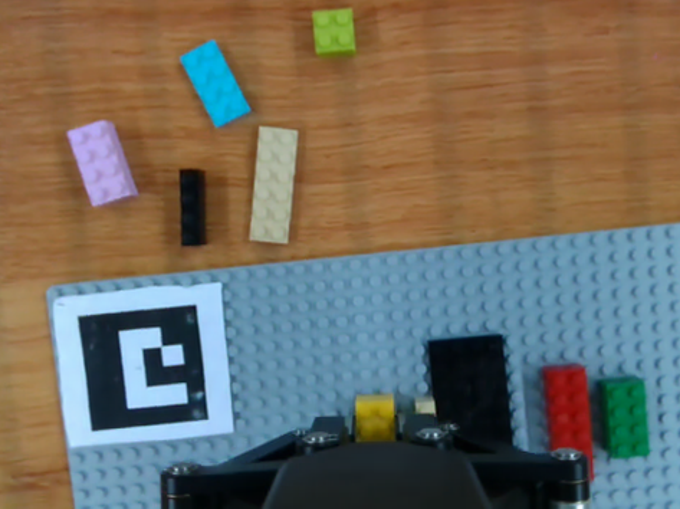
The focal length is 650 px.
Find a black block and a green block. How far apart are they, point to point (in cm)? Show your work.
Black block: at (470, 394), depth ≈ 27.8 cm
Green block: at (334, 20), depth ≈ 26.3 cm
Gap across the image ≈ 16.5 cm
Depth gap = 27.8 - 26.3 = 1.5 cm
Total distance = √(gap across the image² + depth gap²) = √(16.5² + 1.5²) = 16.6 cm
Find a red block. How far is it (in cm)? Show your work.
Location: (564, 377)
Opposite edges: (549, 423), (590, 419)
Size in the image = √((590 - 549)² + (423 - 419)²) = 41 px
Actual size ≈ 1.7 cm
Depth = focal length × actual size / size in the image = 650 × 1.7 / 41 = 27.0 cm
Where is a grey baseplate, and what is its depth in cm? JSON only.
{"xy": [643, 302], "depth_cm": 28.0}
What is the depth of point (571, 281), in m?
0.280
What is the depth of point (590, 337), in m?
0.280
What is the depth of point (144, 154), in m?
0.277
